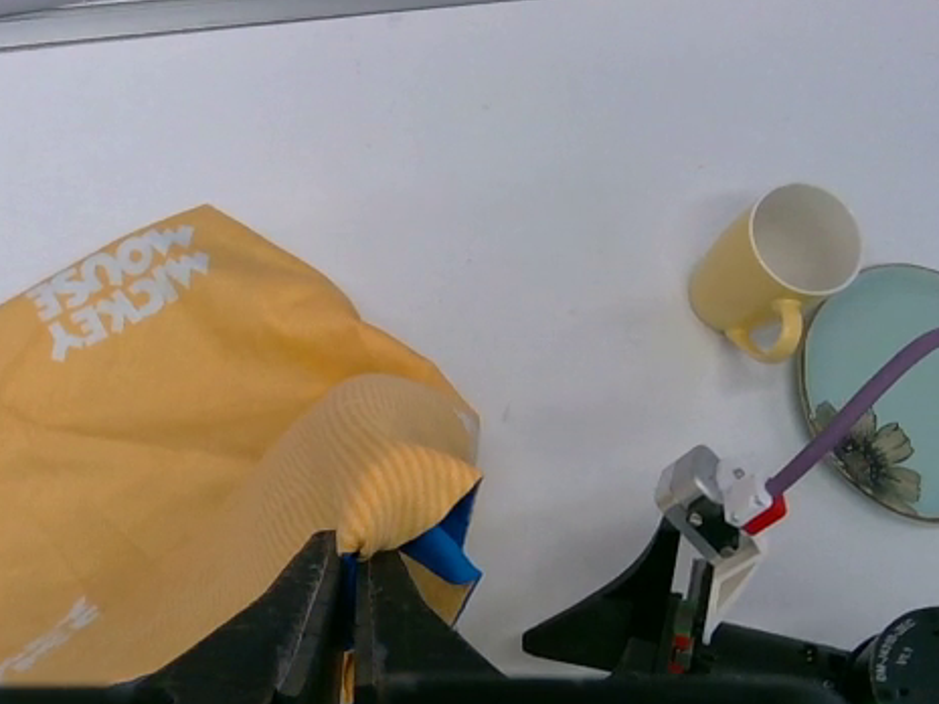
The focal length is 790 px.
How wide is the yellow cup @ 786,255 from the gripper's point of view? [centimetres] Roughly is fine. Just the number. 7
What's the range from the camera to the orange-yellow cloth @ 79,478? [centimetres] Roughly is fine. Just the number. 52
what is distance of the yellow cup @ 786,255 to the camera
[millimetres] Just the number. 551
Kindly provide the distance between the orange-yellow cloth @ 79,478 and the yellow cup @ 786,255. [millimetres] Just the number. 508
